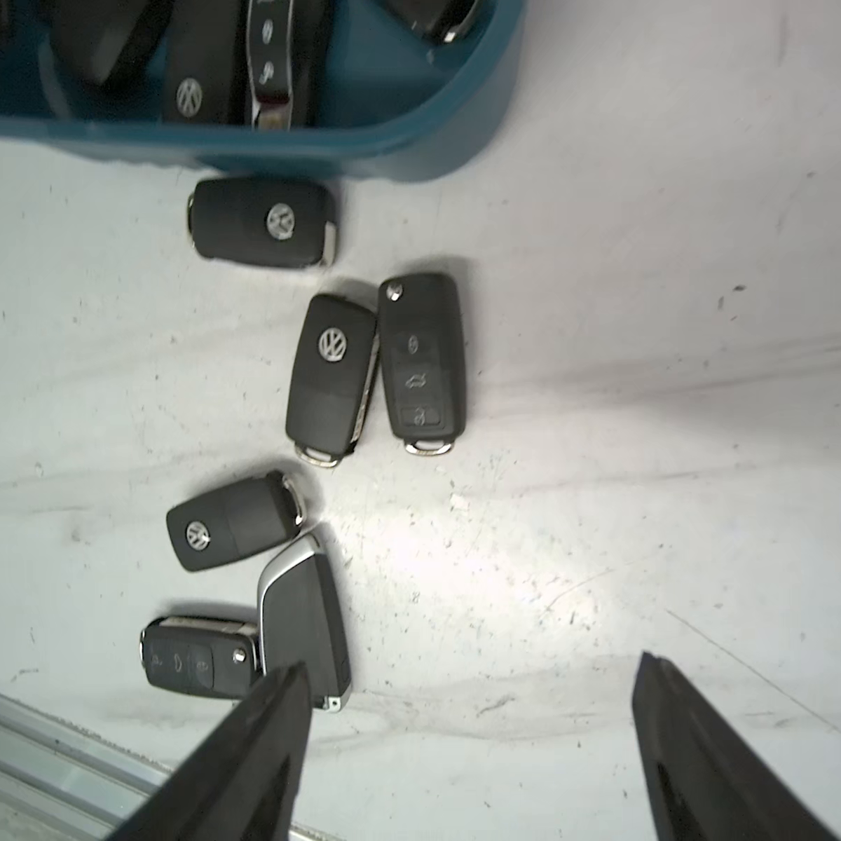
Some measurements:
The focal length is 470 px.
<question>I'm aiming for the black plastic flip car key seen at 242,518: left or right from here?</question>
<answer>The black plastic flip car key seen at 242,518? left.</answer>
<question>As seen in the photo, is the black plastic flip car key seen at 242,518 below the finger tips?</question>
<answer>No.</answer>
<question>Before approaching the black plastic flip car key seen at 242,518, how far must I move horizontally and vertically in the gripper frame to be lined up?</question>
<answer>The in-plane displacement from the gripper axis to the black plastic flip car key seen at 242,518 amounts to 10.7 cm to the left and 4.5 cm down.</answer>
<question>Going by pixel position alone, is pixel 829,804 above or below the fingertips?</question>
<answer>Pixel 829,804 appears below the fingertips in the picture.</answer>
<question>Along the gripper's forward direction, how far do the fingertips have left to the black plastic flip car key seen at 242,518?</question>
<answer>Still 11.0 cm.</answer>
